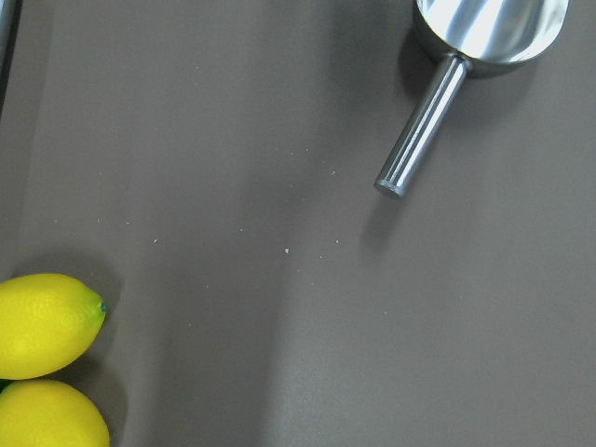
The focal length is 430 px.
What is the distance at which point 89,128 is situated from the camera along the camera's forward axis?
32.3 cm

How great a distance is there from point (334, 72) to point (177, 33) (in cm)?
12.1

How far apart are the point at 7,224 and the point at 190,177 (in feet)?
0.473

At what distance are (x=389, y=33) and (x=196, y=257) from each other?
216mm

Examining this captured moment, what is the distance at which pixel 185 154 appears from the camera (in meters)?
0.319

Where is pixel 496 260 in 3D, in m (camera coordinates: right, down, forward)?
(0.141, 0.027, 0.307)

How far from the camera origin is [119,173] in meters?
0.321

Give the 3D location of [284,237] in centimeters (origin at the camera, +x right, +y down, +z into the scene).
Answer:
(-1.1, 1.1, 31.4)

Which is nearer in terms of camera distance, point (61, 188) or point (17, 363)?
point (17, 363)

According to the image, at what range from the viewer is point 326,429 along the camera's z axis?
31.1cm

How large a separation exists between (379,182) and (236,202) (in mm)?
112

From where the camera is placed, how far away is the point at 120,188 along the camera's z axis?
1.053ft

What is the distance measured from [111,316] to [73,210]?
8.4 cm

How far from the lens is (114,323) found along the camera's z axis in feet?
1.049

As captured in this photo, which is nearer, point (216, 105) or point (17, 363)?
point (17, 363)

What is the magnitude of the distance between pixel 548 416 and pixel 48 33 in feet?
1.517

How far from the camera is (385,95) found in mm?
312

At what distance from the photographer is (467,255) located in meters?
0.308

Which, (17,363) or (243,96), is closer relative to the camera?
(17,363)

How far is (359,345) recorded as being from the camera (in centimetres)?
31.1

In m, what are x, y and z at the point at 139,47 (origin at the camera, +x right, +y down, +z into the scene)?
(-0.120, -0.131, 0.322)
